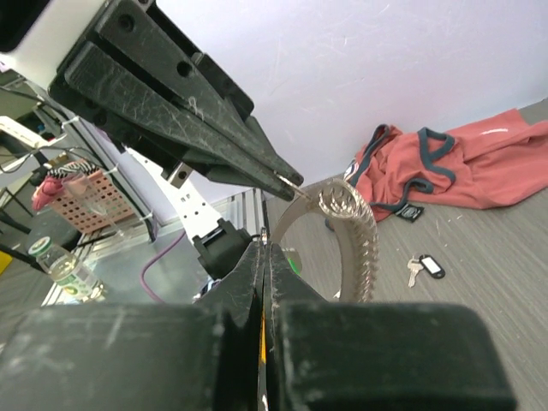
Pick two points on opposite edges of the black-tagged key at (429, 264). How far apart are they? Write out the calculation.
Physical span ≈ 4.6 cm
Edges: (420, 255), (442, 277)
Span in pixels = √((442 − 420)² + (277 − 255)²) = 31 px
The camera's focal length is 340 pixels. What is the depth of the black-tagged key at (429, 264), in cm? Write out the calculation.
Depth = focal length × physical span ÷ span in pixels = 340 × 4.6 ÷ 31 = 50.5 cm
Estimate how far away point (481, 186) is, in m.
0.570
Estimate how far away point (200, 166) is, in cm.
21.2
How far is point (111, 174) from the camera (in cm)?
77.3
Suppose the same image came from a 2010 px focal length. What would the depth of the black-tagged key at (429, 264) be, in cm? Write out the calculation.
Depth = focal length × physical span ÷ span in pixels = 2010 × 4.6 ÷ 31 = 298.3 cm
